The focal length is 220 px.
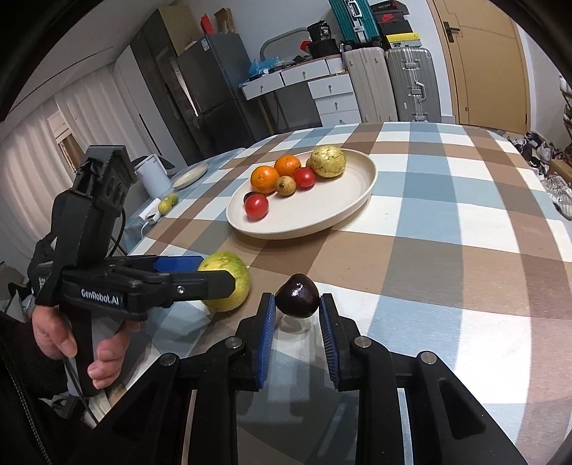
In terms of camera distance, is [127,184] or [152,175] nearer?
[127,184]

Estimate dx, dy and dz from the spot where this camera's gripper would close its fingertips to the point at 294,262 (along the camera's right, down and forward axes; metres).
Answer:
(-0.003, -0.023, 0.079)

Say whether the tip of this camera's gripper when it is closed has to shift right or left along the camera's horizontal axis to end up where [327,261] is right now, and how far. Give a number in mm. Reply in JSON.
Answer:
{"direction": "right", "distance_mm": 27}

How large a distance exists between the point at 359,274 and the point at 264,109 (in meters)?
2.32

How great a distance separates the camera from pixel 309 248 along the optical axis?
0.706 feet

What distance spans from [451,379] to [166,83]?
3232 mm

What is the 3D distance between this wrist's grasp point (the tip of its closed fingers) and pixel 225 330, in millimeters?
84

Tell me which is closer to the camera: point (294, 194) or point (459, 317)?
point (459, 317)

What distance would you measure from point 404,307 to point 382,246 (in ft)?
0.21

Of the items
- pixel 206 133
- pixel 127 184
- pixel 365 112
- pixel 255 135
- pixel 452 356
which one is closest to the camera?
pixel 452 356

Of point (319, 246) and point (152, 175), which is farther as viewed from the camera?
point (152, 175)

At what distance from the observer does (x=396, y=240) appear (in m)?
0.19

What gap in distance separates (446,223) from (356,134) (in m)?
0.33

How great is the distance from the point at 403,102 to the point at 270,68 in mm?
1247

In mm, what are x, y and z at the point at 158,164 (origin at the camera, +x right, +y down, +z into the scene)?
(-761, -460, 975)

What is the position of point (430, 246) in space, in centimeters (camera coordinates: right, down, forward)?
(11.9, -0.1, 16.8)

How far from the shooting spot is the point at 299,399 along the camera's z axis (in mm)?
118

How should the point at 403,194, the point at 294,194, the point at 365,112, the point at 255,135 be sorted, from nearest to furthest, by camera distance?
the point at 403,194, the point at 294,194, the point at 365,112, the point at 255,135

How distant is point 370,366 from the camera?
0.06 meters

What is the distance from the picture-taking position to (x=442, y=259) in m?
0.15

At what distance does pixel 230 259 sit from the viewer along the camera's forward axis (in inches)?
6.97

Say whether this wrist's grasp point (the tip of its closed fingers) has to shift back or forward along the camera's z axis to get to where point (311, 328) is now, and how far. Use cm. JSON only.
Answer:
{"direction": "forward", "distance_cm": 2.4}

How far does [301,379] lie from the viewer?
0.13m

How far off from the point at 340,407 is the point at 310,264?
125mm

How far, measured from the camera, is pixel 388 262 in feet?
0.57

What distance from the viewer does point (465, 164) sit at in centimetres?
23.6

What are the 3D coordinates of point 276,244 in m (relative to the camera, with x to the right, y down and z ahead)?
(-0.021, -0.004, 0.235)
